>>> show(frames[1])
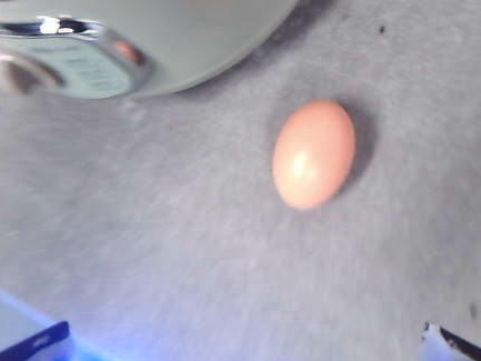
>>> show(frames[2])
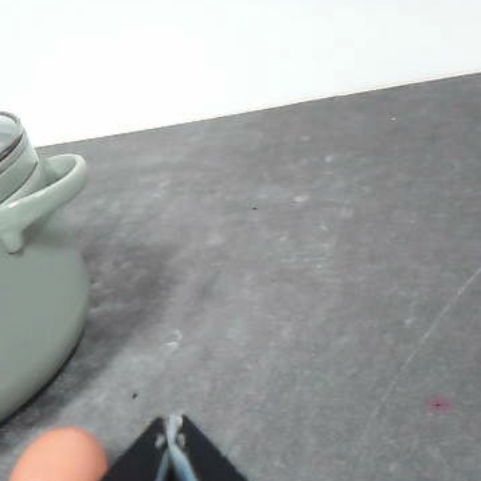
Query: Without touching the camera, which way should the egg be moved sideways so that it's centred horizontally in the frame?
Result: Right.
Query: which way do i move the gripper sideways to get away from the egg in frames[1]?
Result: Left.
